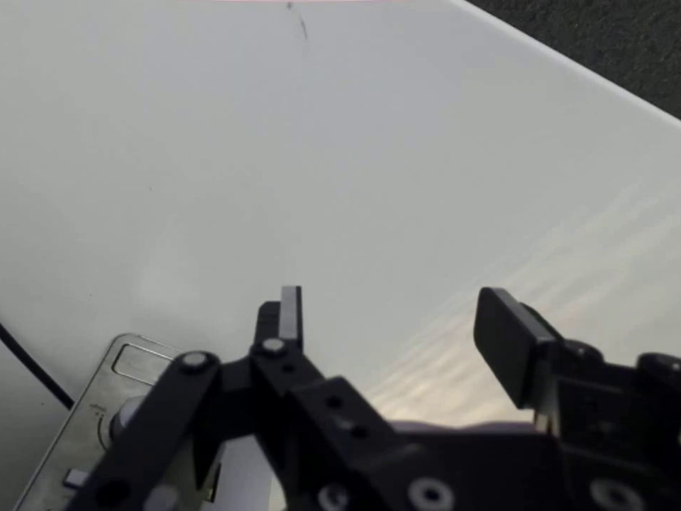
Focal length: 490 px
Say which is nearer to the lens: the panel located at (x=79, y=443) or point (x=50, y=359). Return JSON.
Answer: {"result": "panel located at (x=79, y=443)"}
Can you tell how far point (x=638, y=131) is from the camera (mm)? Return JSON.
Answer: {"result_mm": 294}
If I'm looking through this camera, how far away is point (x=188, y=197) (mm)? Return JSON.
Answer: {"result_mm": 295}
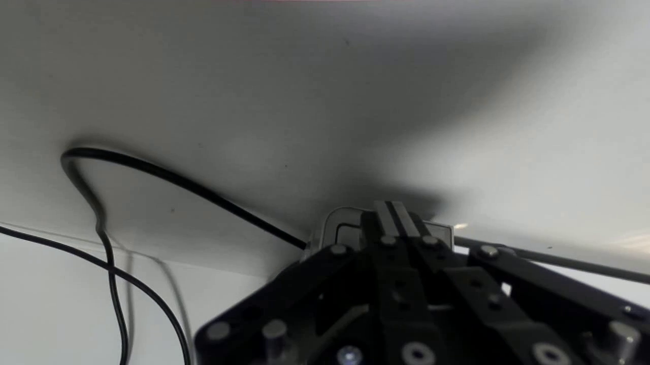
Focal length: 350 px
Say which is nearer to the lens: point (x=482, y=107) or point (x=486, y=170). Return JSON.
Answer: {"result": "point (x=482, y=107)"}
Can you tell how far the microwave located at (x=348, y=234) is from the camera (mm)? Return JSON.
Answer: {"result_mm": 198}
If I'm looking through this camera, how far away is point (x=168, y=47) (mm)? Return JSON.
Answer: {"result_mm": 139}
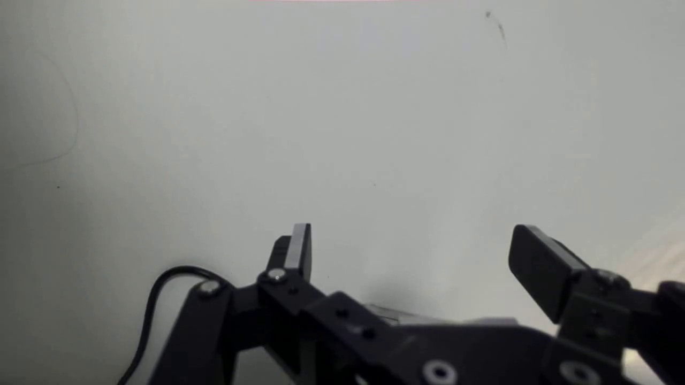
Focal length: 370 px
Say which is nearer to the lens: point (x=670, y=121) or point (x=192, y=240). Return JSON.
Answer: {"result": "point (x=670, y=121)"}
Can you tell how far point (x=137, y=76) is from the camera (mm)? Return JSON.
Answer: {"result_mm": 256}
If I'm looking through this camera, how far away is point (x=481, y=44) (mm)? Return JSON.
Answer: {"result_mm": 232}
